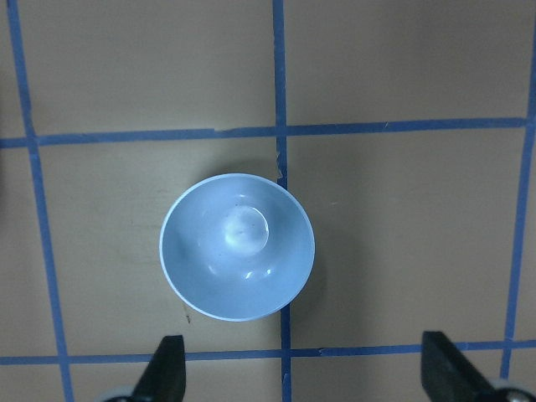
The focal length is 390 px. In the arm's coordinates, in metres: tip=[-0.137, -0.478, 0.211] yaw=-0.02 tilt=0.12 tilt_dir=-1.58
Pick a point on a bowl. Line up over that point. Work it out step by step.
Bowl: pixel (237, 238)
Spot straight below the gripper: (282, 212)
Offset right in the image: about -0.045 m
Offset up in the image: about -0.032 m
Image right, in the arm's axes = (cos(yaw), sin(yaw)) = (cos(-0.02), sin(-0.02)) = (1.000, -0.020)
Image up, in the arm's axes = (-sin(yaw), cos(yaw)) = (0.020, 1.000)
Move = offset right * image right + offset up * image up = -0.045 * (1.000, -0.020) + (-0.032) * (0.020, 1.000) = (-0.046, -0.031) m
New position = tip + move = (-0.137, -0.478) + (-0.046, -0.031) = (-0.183, -0.509) m
Length of the move = sqrt((-0.046)^2 + (-0.031)^2) = 0.055 m
Lined up before the move (within 0.02 m)? 0.055 >= 0.02, so no
